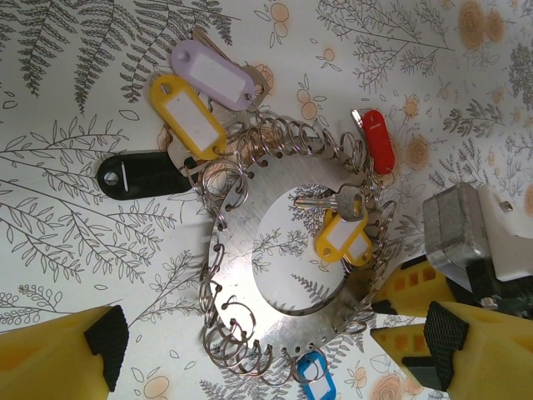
Q: When the wrist drifts right in the image from above the red tag seen at [378, 141], is it going away from or toward the yellow tag seen at [180, 107]?
A: away from
Q: The red tag seen at [378, 141] gets reached by a sideways scan starting at the image centre if the scan goes which way, right or left?
A: right
Q: Setting something down next to the yellow tag seen at [180, 107] but not between the yellow tag seen at [180, 107] and the silver key seen at [343, 202], which side of the yellow tag seen at [180, 107] should it go, left or right?
A: left
